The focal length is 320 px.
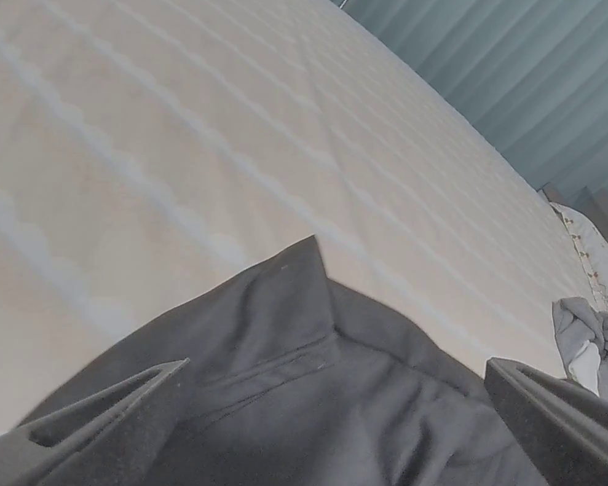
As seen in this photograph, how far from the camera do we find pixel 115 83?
0.214m

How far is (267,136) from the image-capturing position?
0.283 m

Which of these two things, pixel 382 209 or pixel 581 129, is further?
pixel 581 129

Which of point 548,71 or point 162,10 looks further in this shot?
point 548,71

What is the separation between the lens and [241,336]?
6.33 inches

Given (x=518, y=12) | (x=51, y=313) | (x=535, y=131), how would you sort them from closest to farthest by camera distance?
(x=51, y=313) → (x=518, y=12) → (x=535, y=131)

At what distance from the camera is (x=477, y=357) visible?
27.8 cm

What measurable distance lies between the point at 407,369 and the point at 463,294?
0.519 feet

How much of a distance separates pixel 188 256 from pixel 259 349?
0.222 feet

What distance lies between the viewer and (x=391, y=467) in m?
0.164

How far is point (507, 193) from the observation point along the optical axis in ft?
2.343

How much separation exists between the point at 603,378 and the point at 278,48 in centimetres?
68.5

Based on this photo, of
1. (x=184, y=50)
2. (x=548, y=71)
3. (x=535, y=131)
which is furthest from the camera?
(x=535, y=131)

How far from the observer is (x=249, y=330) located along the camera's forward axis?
0.538ft

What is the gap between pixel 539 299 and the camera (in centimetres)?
45.4

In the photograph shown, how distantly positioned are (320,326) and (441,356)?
121 mm

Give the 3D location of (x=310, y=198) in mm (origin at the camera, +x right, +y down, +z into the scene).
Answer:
(5, -38, 270)

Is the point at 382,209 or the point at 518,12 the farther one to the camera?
the point at 518,12

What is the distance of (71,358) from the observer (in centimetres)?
12.4

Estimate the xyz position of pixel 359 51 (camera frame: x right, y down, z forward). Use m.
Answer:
(0.124, -0.446, 0.658)

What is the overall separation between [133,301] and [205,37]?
0.315 metres

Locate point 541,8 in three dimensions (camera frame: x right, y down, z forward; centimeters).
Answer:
(92.3, -90.7, 83.8)
